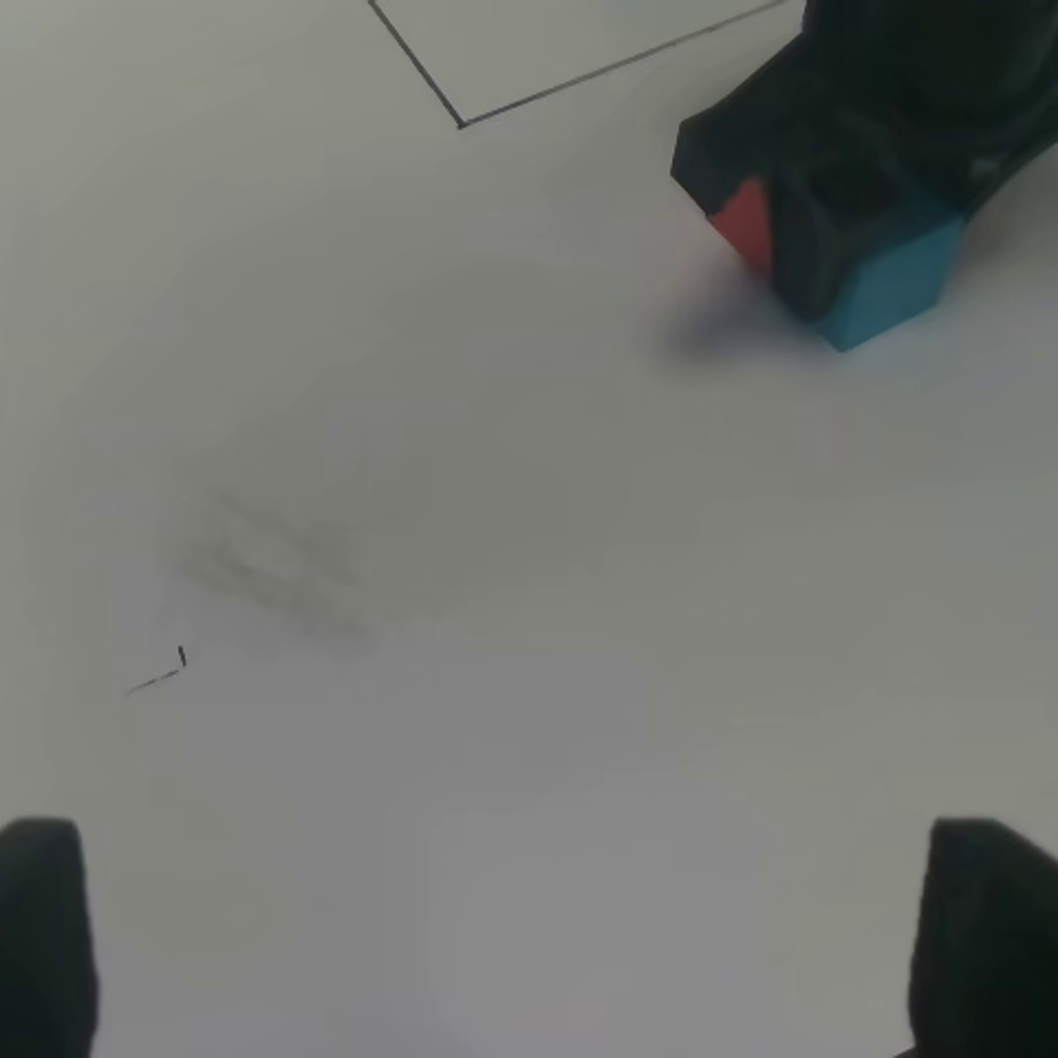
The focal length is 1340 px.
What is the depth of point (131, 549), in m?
0.391
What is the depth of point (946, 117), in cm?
34.4
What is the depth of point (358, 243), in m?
0.448
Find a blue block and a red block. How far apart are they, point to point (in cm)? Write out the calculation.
Blue block: at (898, 281), depth ≈ 38.5 cm
Red block: at (741, 221), depth ≈ 39.9 cm
Gap in the image plane ≈ 4.6 cm
Depth gap = 39.9 - 38.5 = 1.4 cm
Straight-line distance = √(gap in the image plane² + depth gap²) = √(4.6² + 1.4²) = 4.8 cm
